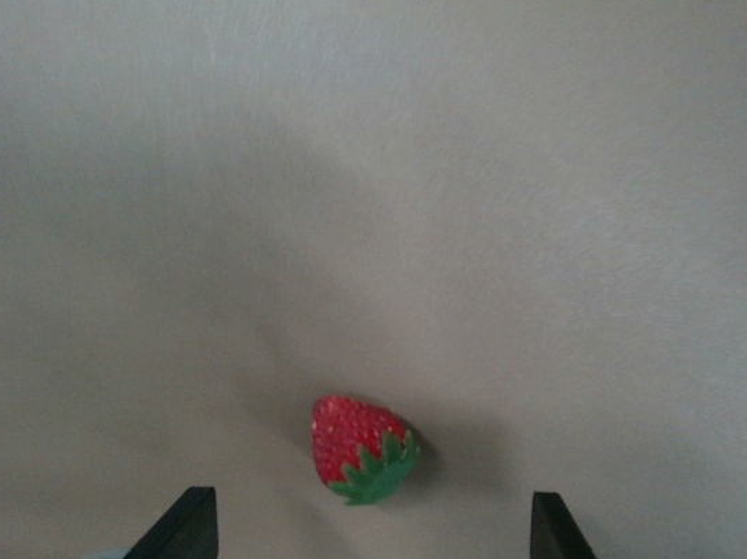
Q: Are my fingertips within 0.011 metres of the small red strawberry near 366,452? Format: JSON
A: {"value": false}
